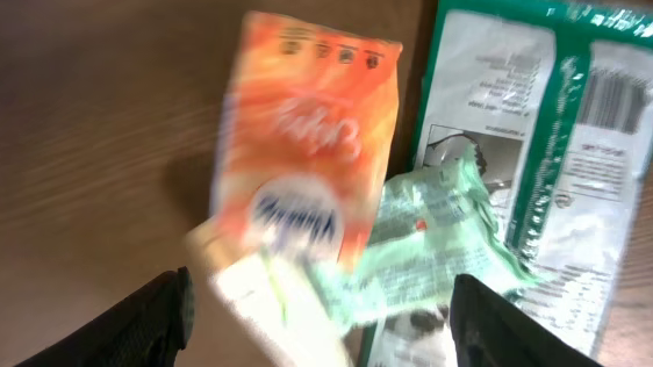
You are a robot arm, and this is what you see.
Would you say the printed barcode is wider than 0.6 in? Yes.
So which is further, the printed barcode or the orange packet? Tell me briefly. Looks like the printed barcode.
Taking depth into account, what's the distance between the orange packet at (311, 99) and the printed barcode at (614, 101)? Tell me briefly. I get 7.3 in.
